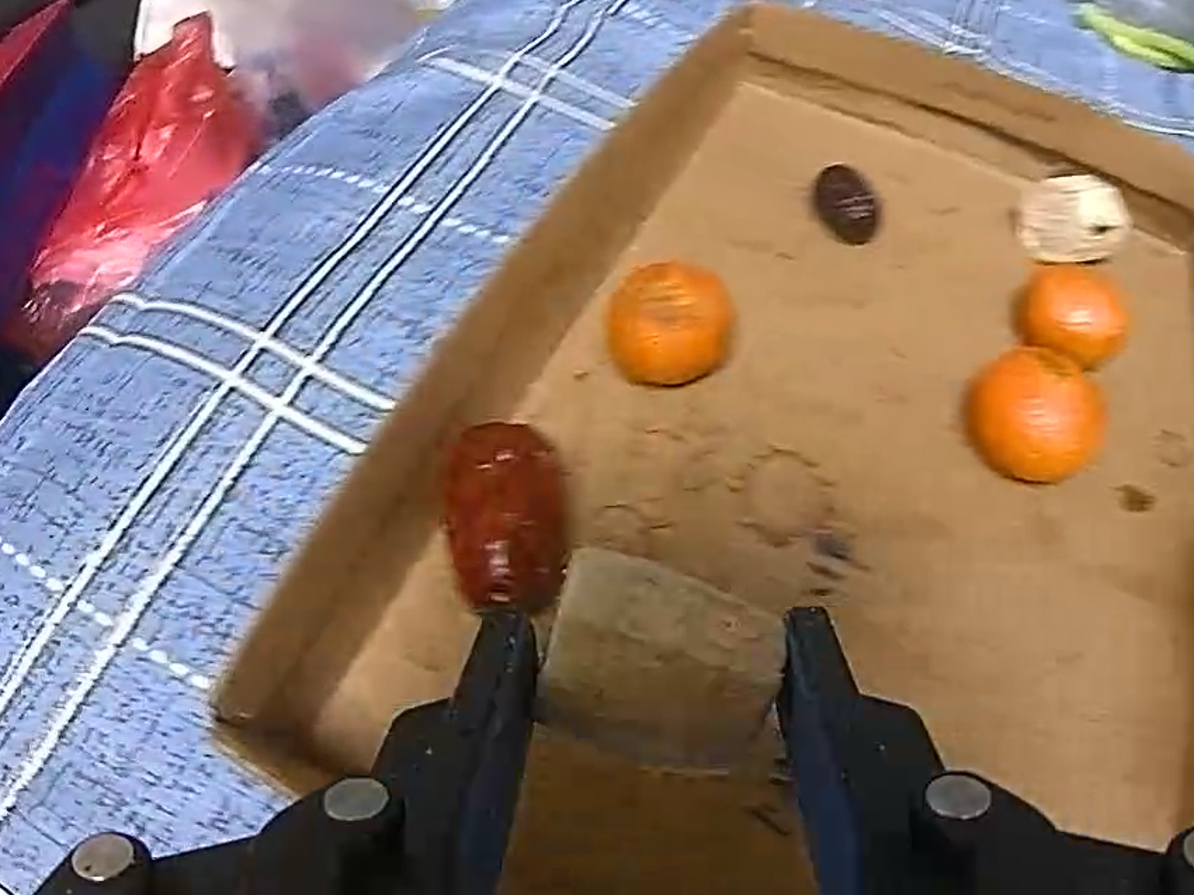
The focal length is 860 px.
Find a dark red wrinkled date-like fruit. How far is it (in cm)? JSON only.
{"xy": [502, 478], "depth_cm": 18.1}
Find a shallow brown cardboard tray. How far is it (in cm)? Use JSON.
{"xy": [1094, 642], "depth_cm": 18.9}
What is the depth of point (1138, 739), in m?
0.174
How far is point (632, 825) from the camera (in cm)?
15.9
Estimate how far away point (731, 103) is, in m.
0.315
